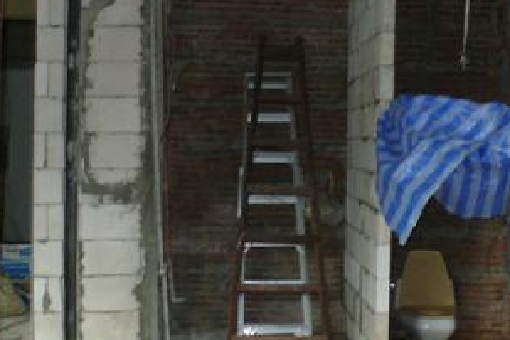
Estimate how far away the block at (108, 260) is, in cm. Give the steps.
Edge pixels: (81, 258), (142, 258)
Physical size ≈ 35.3 cm
Size in pixels = 142 − 81 = 61 px
Focal length ≈ 1360 px
Distance = focal length × physical size / size in pixels = 1360 × 35.3 / 61 = 787.0 cm
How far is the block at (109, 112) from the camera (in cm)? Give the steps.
Edge pixels: (84, 114), (142, 114)
Physical size ≈ 33.0 cm
Size in pixels = 142 − 84 = 58 px
Distance = focal length × physical size / size in pixels = 1360 × 33.0 / 58 = 773.8 cm
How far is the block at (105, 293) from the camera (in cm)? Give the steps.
Edge pixels: (81, 293), (136, 293)
Physical size ≈ 31.5 cm
Size in pixels = 136 − 81 = 55 px
Distance = focal length × physical size / size in pixels = 1360 × 31.5 / 55 = 778.9 cm
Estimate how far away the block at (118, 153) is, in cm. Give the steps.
Edge pixels: (84, 150), (143, 150)
Physical size ≈ 33.8 cm
Size in pixels = 143 − 84 = 59 px
Distance = focal length × physical size / size in pixels = 1360 × 33.8 / 59 = 779.1 cm
